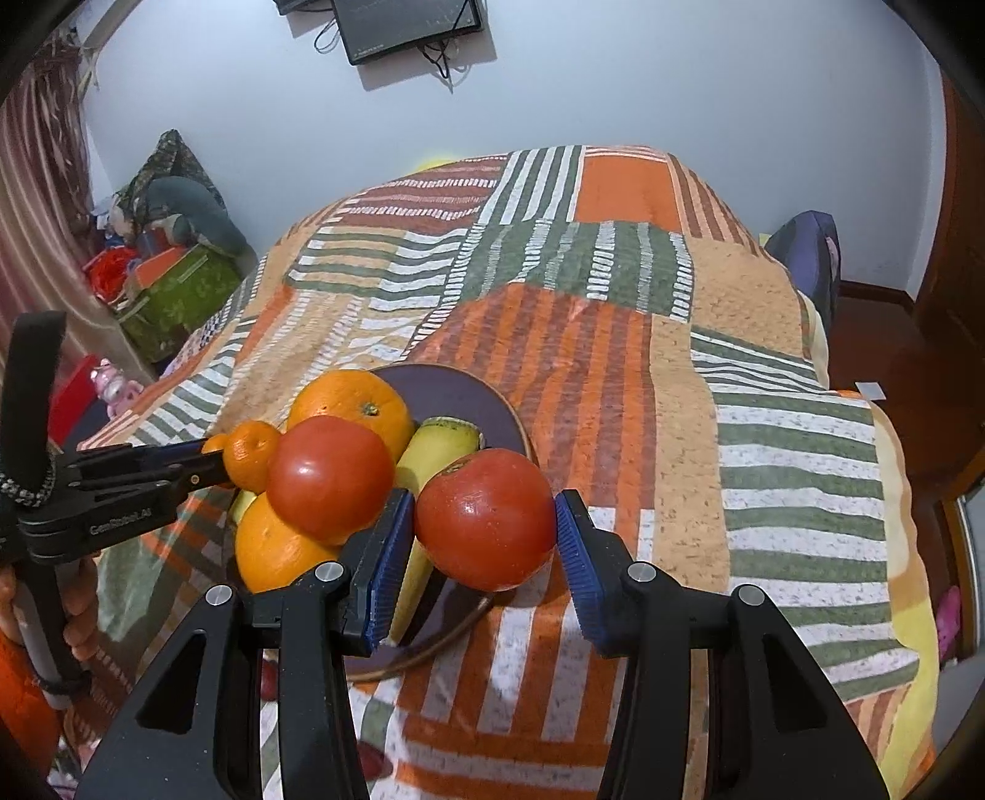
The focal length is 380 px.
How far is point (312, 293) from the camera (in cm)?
35.8
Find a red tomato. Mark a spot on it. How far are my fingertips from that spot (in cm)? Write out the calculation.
Where the fingertips would meet: pixel (484, 513), depth ≈ 12.9 cm
Red tomato: pixel (484, 517), depth ≈ 10.2 cm
Ahead = object depth - fingertip depth = 10.2 - 12.9 = -2.7 cm
Right of the fingertips ≈ 0.0 cm
Down from the fingertips ≈ -0.6 cm
Straight-line distance = √(ahead² + right² + down²) = √((-2.7)² + 0.0² + (-0.6)²) = 2.8 cm
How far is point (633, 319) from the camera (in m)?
0.268
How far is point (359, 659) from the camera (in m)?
0.129
